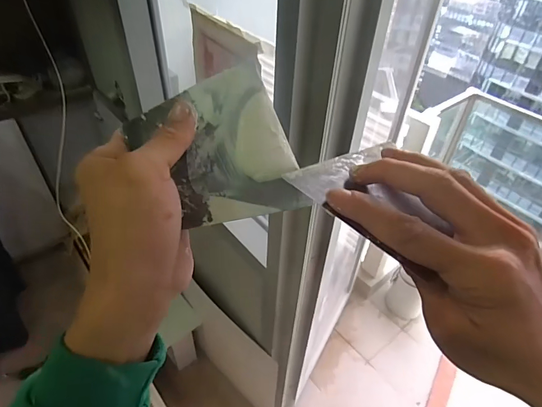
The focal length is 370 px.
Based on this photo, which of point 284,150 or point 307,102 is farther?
point 307,102

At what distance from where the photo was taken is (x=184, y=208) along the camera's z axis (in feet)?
0.765

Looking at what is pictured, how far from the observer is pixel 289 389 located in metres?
1.553

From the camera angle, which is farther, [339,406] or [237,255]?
[339,406]

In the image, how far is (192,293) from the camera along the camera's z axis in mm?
1701

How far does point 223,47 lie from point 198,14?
10.9 cm

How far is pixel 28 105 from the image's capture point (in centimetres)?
156.5

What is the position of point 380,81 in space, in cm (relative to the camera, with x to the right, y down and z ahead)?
(52.7, -58.3, 177.3)

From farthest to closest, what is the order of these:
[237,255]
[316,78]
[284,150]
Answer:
[237,255] > [316,78] > [284,150]

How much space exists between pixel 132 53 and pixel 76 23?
1.696 feet

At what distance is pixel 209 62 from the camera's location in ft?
3.237

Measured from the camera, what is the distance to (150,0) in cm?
112.2

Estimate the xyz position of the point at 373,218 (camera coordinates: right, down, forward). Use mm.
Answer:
(55, 8, 199)

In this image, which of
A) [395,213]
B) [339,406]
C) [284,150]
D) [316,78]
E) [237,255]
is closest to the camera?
[395,213]

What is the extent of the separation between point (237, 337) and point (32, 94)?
4.396ft

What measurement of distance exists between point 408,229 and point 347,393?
6.593 ft

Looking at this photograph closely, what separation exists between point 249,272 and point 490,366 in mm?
926

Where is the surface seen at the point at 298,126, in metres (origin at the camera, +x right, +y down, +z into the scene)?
(0.051, -0.140, 0.672)

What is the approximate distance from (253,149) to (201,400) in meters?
1.960

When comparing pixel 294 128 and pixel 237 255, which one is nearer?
pixel 294 128

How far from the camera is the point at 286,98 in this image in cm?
63.7

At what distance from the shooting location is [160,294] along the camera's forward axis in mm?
208

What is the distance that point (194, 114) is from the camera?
0.759 feet
